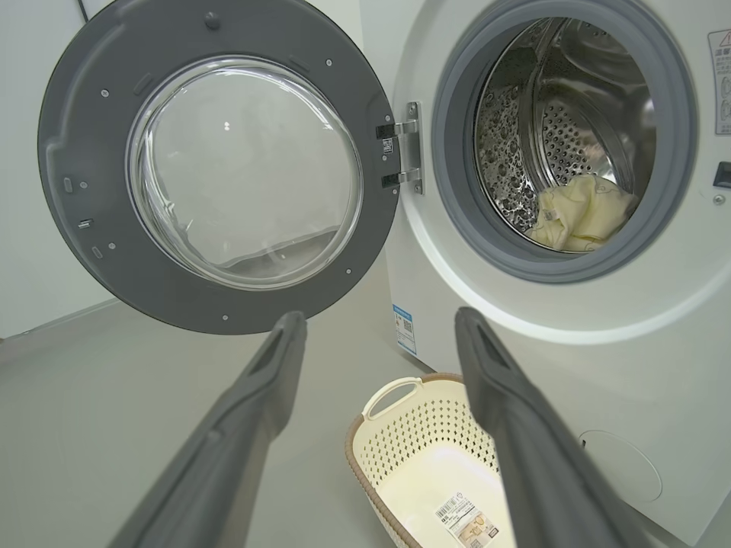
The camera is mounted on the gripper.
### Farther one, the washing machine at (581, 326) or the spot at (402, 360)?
spot at (402, 360)

